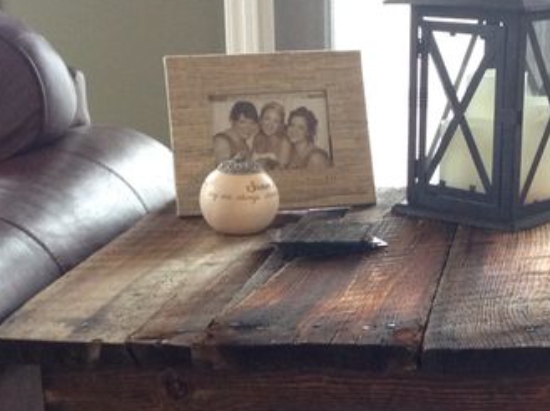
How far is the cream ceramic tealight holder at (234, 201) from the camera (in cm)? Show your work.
Edges: (198, 198), (280, 198)
Actual span: about 9.7 cm
Apparent span = 280 - 198 = 82 px
Focal length: about 1290 px
Depth = focal length * actual span / apparent span = 1290 * 9.7 / 82 = 152.6 cm
